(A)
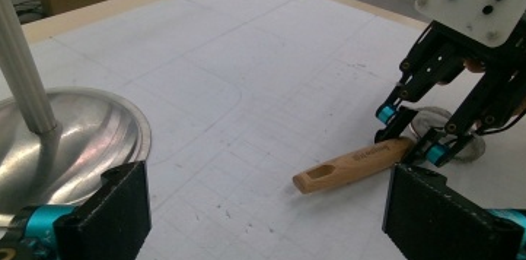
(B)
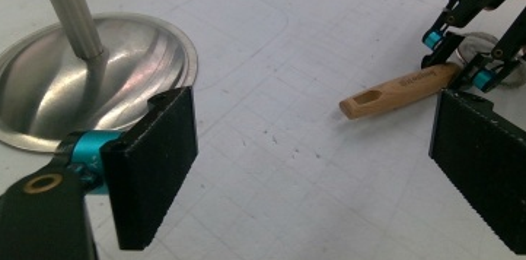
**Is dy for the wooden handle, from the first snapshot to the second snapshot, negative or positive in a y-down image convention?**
Negative

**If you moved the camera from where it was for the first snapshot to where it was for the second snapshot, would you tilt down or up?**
Down

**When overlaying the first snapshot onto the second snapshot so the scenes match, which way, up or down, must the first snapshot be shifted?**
Up

